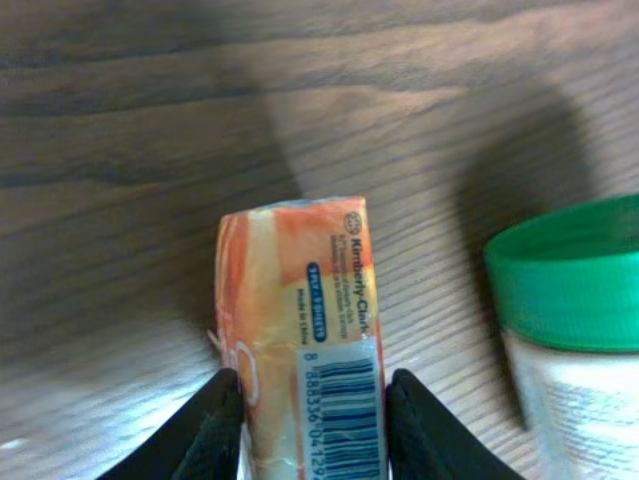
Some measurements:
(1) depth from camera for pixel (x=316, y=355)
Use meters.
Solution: 0.082m.
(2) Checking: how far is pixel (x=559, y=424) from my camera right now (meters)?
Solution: 0.118m.
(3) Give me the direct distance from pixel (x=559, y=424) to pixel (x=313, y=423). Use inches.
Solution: 3.1in.
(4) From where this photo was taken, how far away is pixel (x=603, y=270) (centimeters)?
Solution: 9.9cm.
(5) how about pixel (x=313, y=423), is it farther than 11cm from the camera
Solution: Nope.
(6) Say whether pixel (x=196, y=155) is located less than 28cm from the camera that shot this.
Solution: Yep.
